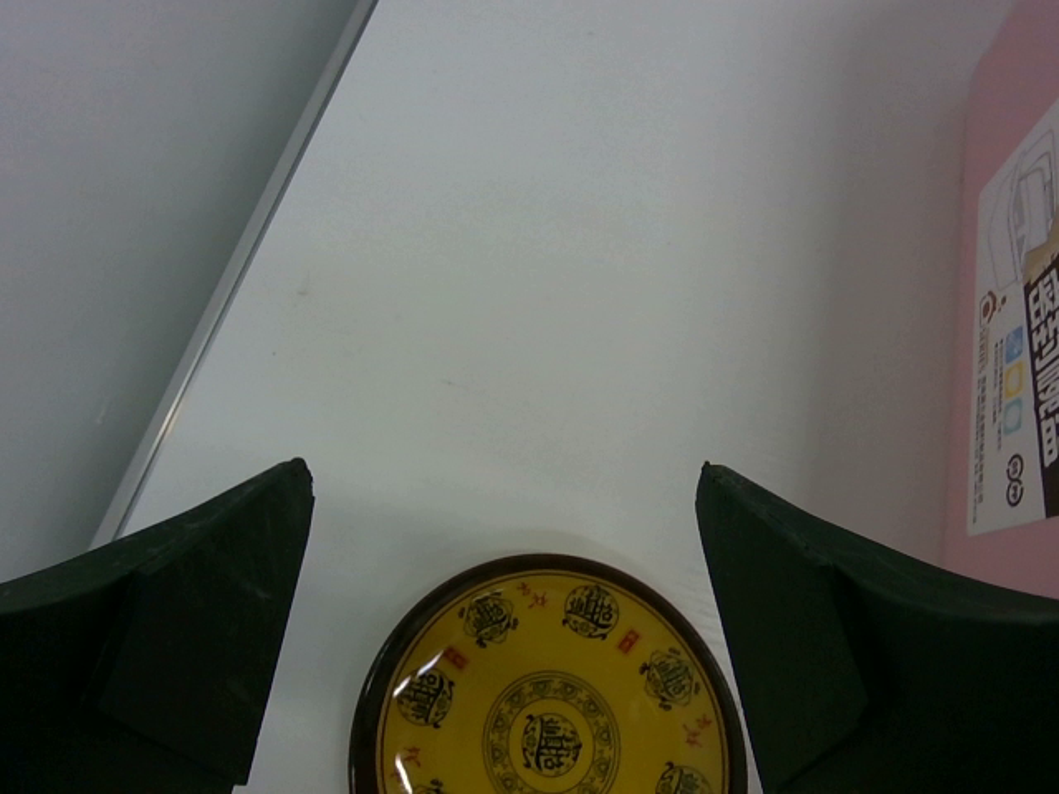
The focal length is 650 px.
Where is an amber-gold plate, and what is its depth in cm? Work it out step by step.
Location: (541, 674)
Edge pixels: (369, 674), (720, 674)
Apparent size = 720 - 369 = 351 px
True size: about 14.1 cm
Depth = focal length * true size / apparent size = 650 * 14.1 / 351 = 26.1 cm
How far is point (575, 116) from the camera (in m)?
0.35
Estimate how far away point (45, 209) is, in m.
0.32
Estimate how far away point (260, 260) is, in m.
0.34
